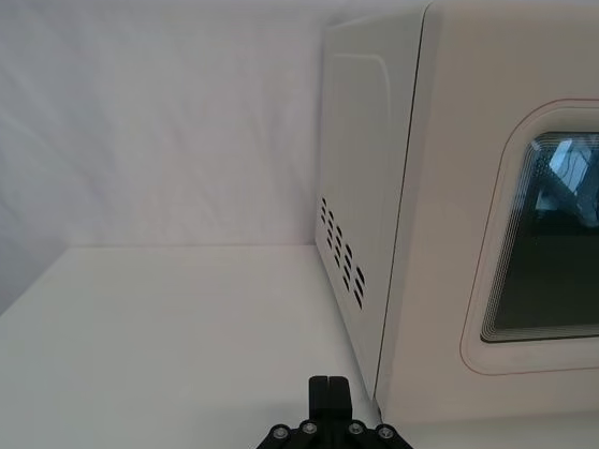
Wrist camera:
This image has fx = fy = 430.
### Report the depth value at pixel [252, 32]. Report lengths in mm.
450 millimeters

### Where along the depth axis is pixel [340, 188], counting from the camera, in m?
0.374 meters

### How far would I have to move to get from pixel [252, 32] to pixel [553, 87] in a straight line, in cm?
34.0 centimeters

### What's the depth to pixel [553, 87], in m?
0.185 meters

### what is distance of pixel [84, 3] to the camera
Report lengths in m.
0.427 meters

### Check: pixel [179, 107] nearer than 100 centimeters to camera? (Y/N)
Y

